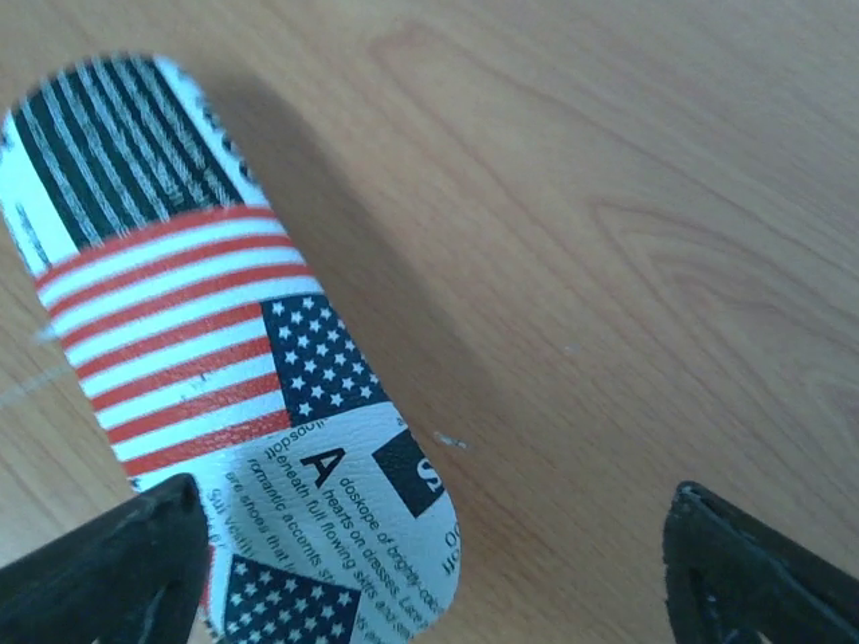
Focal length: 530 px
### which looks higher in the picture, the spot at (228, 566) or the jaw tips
The jaw tips.

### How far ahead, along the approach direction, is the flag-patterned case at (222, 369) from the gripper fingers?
1.9 centimetres.

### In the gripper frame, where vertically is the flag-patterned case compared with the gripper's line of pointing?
Up 1.5 centimetres.

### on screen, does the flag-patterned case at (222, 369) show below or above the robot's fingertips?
Above.

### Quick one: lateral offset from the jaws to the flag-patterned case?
Left 4.4 centimetres.

